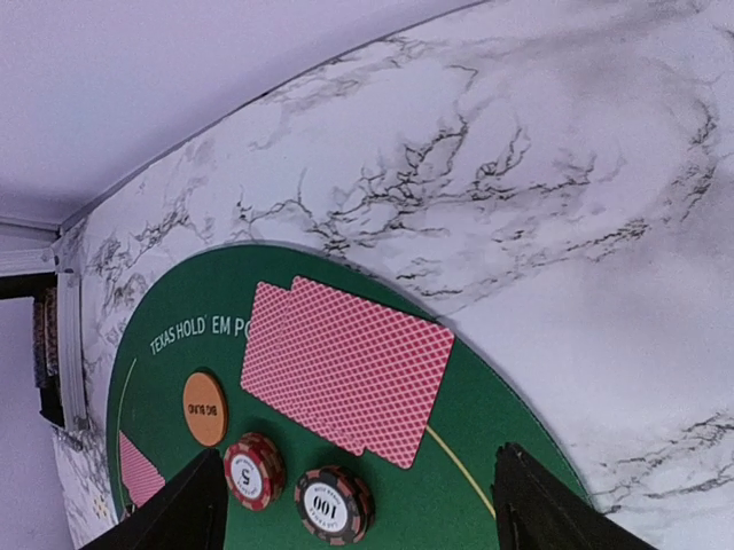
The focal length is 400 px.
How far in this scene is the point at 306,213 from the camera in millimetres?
202

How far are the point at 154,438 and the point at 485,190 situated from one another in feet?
1.01

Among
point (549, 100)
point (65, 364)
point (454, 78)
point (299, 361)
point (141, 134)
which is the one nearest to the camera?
point (549, 100)

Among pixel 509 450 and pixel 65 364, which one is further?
pixel 65 364

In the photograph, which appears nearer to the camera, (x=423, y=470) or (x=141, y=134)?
(x=423, y=470)

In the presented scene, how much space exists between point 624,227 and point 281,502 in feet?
0.69

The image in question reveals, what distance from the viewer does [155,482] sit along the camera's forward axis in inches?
10.98

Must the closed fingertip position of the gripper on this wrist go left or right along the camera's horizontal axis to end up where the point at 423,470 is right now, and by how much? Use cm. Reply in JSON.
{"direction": "right", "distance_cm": 2.6}

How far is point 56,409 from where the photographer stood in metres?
0.44

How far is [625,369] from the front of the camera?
0.11 meters

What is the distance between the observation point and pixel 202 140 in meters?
0.28

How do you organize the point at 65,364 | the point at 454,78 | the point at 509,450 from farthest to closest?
the point at 65,364 → the point at 454,78 → the point at 509,450

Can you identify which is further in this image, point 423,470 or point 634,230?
point 423,470

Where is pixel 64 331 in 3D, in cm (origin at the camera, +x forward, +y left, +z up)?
(40.1, 37.0, -7.5)

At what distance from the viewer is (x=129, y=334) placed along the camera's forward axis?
1.044ft

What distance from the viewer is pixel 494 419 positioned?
13.5 centimetres

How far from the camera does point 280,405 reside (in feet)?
0.65

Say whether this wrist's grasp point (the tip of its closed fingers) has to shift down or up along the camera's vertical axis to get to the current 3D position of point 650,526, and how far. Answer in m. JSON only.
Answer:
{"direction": "down", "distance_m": 0.040}

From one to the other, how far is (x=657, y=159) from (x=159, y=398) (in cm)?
34.2

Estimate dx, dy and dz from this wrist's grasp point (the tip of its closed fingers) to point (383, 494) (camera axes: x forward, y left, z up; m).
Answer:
(0.064, -0.010, -0.047)

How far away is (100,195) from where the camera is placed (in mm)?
461

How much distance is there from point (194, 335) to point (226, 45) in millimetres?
189

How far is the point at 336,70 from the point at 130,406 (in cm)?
32.9

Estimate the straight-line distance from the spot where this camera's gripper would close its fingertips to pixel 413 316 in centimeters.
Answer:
7.7

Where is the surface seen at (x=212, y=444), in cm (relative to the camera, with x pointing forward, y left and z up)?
(22.5, 9.3, -11.0)

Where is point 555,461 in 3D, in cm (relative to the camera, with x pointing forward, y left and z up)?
(11.9, -7.1, -6.8)

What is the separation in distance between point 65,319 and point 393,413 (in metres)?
0.46
